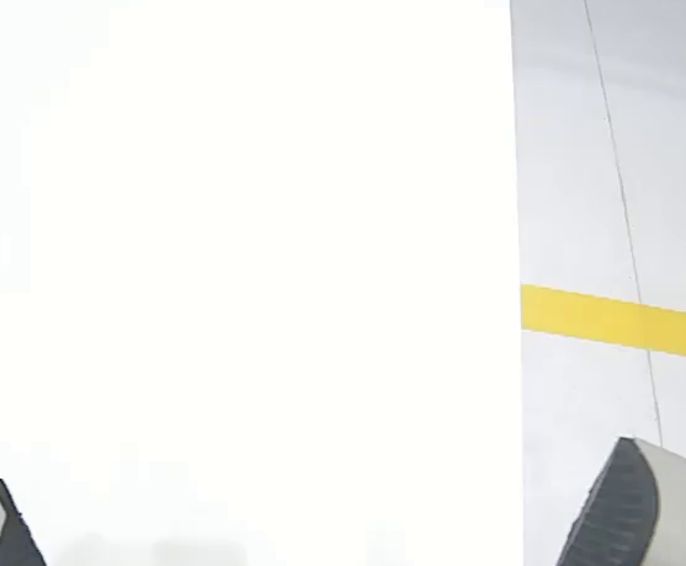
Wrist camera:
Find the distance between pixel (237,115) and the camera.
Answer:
13.7 inches
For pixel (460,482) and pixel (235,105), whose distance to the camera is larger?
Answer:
Pixel (235,105)
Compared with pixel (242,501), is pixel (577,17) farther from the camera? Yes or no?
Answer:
Yes
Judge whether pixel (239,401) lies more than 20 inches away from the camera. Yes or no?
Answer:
No
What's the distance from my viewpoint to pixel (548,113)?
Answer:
57.2 inches
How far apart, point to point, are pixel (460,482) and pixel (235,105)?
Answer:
9.4 inches
